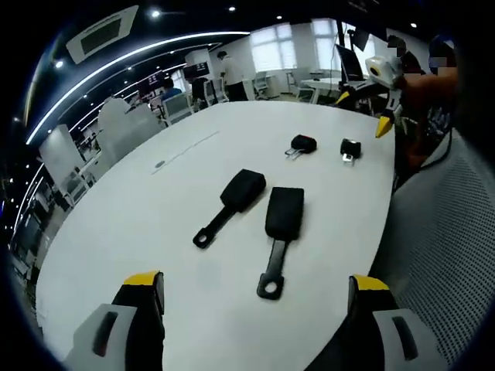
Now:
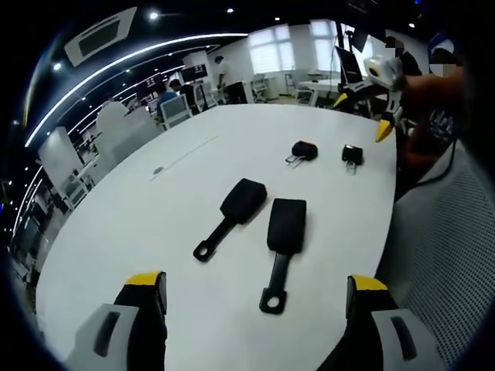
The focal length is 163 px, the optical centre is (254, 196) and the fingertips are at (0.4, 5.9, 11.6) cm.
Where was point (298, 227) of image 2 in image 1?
[295, 214]
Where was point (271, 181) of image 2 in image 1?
[270, 171]
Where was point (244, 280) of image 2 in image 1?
[242, 266]
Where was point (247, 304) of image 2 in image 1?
[244, 290]
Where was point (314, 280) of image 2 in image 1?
[311, 267]
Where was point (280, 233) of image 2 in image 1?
[278, 220]
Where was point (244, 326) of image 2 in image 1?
[241, 312]
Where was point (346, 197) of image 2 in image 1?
[343, 188]
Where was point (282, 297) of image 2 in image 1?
[280, 282]
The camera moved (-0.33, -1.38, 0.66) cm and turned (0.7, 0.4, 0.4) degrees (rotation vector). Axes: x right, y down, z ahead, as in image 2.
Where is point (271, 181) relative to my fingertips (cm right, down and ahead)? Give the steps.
Match in image 1: (270, 171)
Lens distortion: small
With the camera's turn undone = (270, 171) rotated by (-0.7, -0.4, -0.4) degrees = (269, 173)
Disparity in y = 173 − 181 = -8 px, too small to triangulate
Depth by eye ≈ 30.1 cm
Right of the camera ≈ 3.3 cm
Down from the camera ≈ -2.8 cm
Offset = (right, down, depth) − fingertips = (3.3, -2.8, 30.1) − (0.4, 5.9, 11.6) = (2.9, -8.7, 18.5) cm
Between the fingers? no
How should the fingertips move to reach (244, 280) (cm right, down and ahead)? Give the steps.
Match in image 1: (242, 266)
Lens distortion: too large to triangulate
Depth by eye ≈ 18.1 cm
Right of the camera ≈ -1.1 cm
Down from the camera ≈ 10.4 cm
Offset = (right, down, depth) − fingertips = (-1.1, 10.4, 18.1) − (0.4, 5.9, 11.6) = (-1.5, 4.5, 6.5) cm
Between the fingers? no
